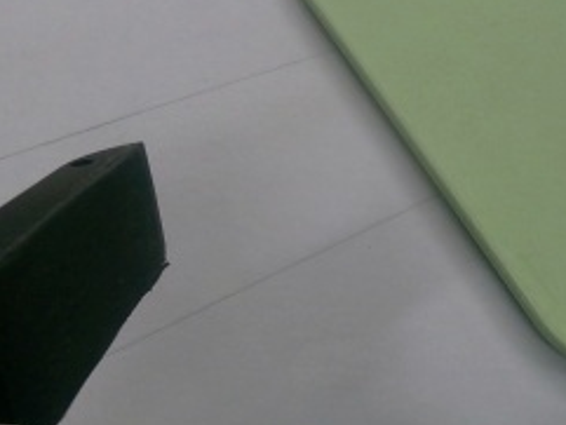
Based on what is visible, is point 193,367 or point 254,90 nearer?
point 193,367

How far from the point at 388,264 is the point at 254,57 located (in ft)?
0.410

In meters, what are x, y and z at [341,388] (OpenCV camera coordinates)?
(0.022, 0.065, 0.186)

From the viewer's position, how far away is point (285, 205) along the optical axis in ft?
0.723

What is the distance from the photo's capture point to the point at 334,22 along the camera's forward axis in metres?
0.266

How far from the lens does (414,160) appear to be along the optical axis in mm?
231

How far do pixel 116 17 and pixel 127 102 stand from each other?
5.5 cm

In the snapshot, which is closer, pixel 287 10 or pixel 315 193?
pixel 315 193

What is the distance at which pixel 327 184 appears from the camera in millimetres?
226

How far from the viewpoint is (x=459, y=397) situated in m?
0.184

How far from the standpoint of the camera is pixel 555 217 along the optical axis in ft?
0.711

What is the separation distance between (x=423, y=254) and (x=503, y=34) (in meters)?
0.139

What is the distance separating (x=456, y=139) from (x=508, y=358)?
103 mm

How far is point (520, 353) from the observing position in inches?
7.55

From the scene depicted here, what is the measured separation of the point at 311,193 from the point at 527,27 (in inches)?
6.25

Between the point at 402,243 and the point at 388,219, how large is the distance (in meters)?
0.012

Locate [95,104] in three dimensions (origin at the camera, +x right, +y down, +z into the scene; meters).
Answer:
(-0.083, -0.049, 0.243)

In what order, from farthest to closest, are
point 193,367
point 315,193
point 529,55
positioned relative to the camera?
point 529,55, point 315,193, point 193,367

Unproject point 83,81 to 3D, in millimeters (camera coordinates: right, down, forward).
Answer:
(-90, -61, 249)

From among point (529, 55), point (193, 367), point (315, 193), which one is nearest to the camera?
point (193, 367)

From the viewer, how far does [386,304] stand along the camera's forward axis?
201 mm

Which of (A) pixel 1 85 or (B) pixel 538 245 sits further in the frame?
(A) pixel 1 85

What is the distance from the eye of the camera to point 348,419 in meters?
0.182
